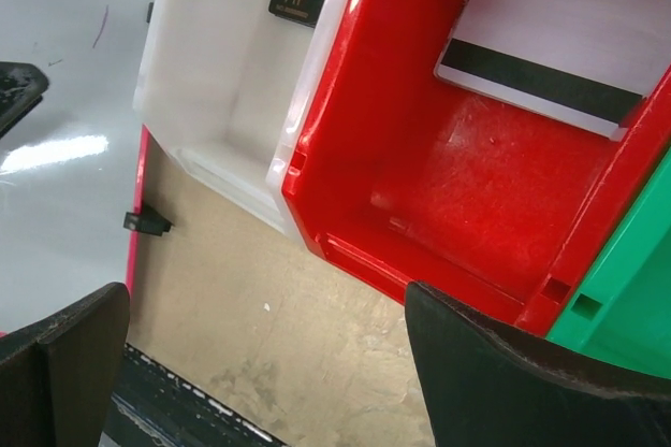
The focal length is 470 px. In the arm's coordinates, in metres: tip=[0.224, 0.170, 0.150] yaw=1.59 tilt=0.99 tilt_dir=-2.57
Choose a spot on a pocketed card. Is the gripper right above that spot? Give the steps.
Pocketed card: at (567, 43)
Going straight down, the gripper lands at: (404, 253)
Error right in the image ≈ 0.065 m
Error up in the image ≈ 0.094 m
Image right, in the arm's axes = (cos(yaw), sin(yaw)) = (cos(1.59), sin(1.59)) = (-0.019, 1.000)
Image up, in the arm's axes = (-sin(yaw), cos(yaw)) = (-1.000, -0.019)
Move = error right · image right + error up · image up = 0.065 · (-0.019, 1.000) + 0.094 · (-1.000, -0.019) = (-0.095, 0.063) m
New position = tip + move = (0.224, 0.170) + (-0.095, 0.063) = (0.129, 0.233) m
Length of the move = √((-0.095)² + 0.063²) = 0.114 m
Lined up (within 0.02 m)? 0.114 ≥ 0.02, so no
